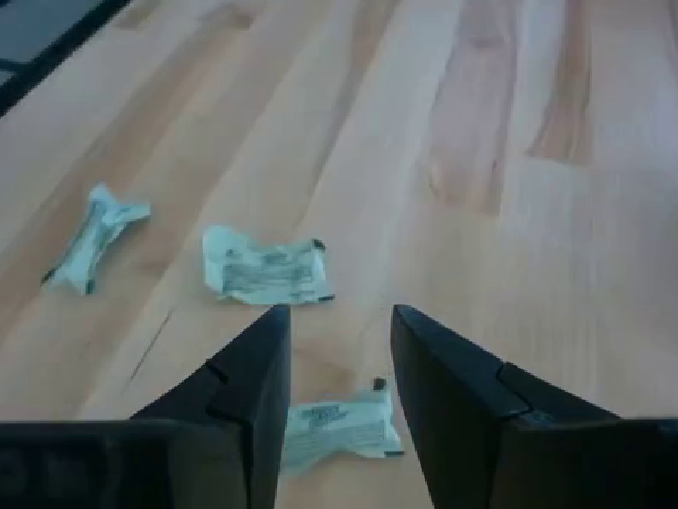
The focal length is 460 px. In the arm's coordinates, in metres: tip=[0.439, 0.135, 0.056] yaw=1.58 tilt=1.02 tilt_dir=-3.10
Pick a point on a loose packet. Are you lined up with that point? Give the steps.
Loose packet: at (339, 426)
Spot straight below the gripper: (347, 407)
Offset right in the image: about -0.002 m
Offset up in the image: about -0.006 m
Image right, in the arm's axes = (cos(yaw), sin(yaw)) = (cos(1.58), sin(1.58)) = (-0.009, 1.000)
Image up, in the arm's axes = (-sin(yaw), cos(yaw)) = (-1.000, -0.009)
Move = offset right * image right + offset up * image up = -0.002 * (-0.009, 1.000) + (-0.006) * (-1.000, -0.009) = (0.006, -0.002) m
Goal = tip + move = (0.439, 0.135) + (0.006, -0.002) = (0.445, 0.133) m
Distance to move = sqrt(0.006^2 + (-0.002)^2) = 0.006 m
Lined up (within 0.02 m)? 0.006 < 0.02, so yes
